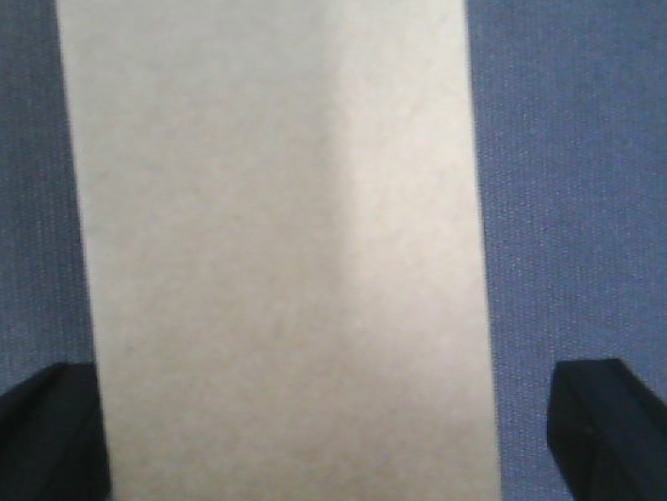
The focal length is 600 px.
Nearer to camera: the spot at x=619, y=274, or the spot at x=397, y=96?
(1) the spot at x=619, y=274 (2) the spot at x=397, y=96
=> 2
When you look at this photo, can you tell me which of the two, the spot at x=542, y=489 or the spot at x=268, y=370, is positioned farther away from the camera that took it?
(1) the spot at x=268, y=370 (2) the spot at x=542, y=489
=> 2
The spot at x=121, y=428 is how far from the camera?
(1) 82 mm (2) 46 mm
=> 1
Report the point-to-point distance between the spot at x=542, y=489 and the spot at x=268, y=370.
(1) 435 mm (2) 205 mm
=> 2
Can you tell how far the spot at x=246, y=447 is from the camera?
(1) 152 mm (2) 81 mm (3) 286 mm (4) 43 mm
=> 2
